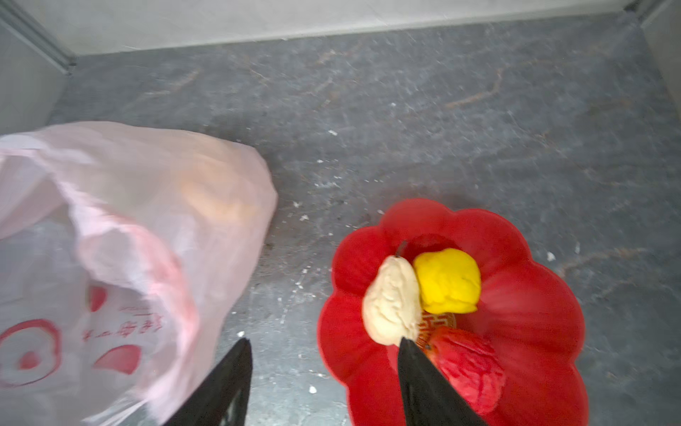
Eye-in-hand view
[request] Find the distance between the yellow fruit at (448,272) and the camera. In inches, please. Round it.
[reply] That's 10 in.
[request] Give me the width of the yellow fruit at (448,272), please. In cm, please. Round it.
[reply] It measures about 6 cm.
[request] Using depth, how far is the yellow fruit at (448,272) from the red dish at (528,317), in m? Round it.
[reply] ~0.10 m
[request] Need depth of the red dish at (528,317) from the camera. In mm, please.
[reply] 250 mm from the camera.
